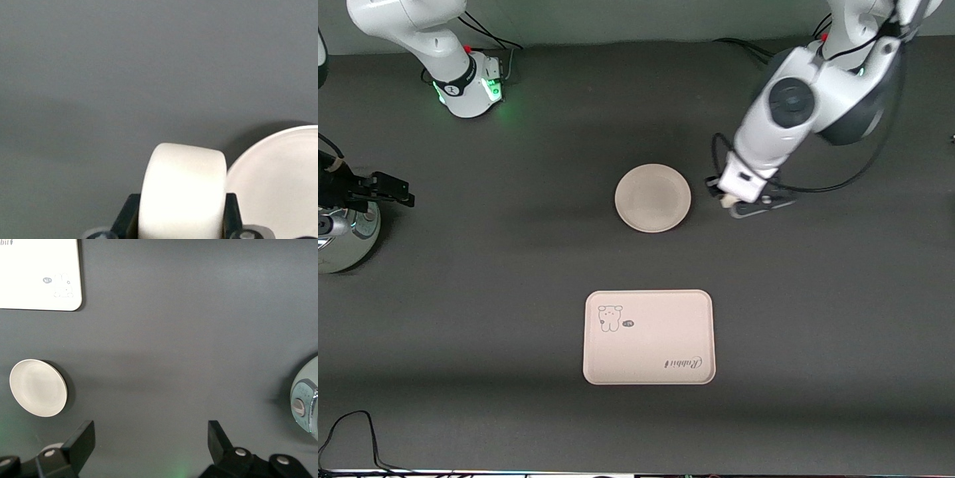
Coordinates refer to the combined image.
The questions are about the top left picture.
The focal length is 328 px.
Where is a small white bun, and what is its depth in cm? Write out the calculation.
Position in the image: (182, 211)
Edge pixels: (138, 208), (223, 217)
Size in pixels = √((223 - 138)² + (217 - 208)²) = 85 px
True size ≈ 3.6 cm
Depth = focal length × true size / size in pixels = 328 × 3.6 / 85 = 13.9 cm
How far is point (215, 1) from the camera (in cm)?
32.3
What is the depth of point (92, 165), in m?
0.364
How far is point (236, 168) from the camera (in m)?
0.356
